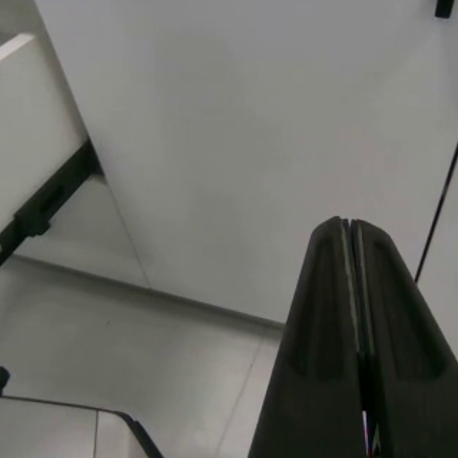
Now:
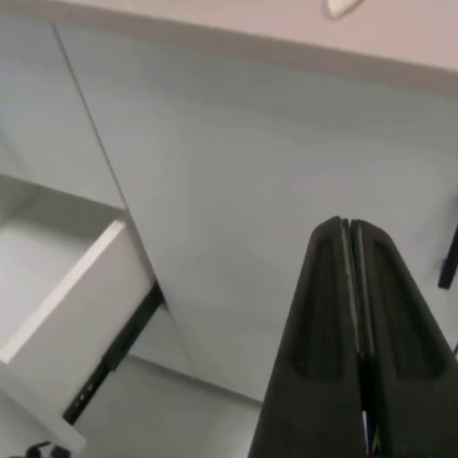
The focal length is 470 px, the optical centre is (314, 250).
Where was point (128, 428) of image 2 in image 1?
[77, 357]
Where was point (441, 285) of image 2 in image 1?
[439, 14]
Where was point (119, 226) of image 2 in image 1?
[27, 38]
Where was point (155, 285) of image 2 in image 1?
[87, 144]
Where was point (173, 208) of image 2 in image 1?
out of view
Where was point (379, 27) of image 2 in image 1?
out of view
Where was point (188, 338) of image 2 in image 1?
[135, 222]
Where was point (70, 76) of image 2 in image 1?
out of view
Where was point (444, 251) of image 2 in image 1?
out of view
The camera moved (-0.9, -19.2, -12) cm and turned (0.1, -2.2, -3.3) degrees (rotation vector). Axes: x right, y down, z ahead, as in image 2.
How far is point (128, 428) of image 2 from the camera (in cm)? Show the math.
In image 1: (77, 357)
Lens distortion: small
Corrected for the turn = (77, 357) rotated by (-0.1, 2.2, 3.3) degrees = (93, 343)
Parallax in y = 343 − 428 = -85 px
Pixels from centre = 343 − 250 = 93 px
Depth = (focal length × move down − pixels from centre × move ahead) ÷ parallax = (470 × (-19.2) − 93 × (-12)) ÷ (-85) = (-9024 − (-1116)) ÷ (-85) = -7908 ÷ (-85) = 93.0 cm
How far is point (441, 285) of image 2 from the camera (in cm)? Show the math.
In image 1: (439, 14)
Lens distortion: small
Corrected for the turn = (439, 14) rotated by (-0.1, 2.2, 3.3) degrees = (472, 20)
Parallax in y = 20 − 285 = -265 px
Pixels from centre = 20 − 250 = -230 px
Depth = (focal length × move down − pixels from centre × move ahead) ÷ parallax = (470 × (-19.2) − (-230) × (-12)) ÷ (-265) = (-9024 − 2760) ÷ (-265) = -11784 ÷ (-265) = 44.5 cm
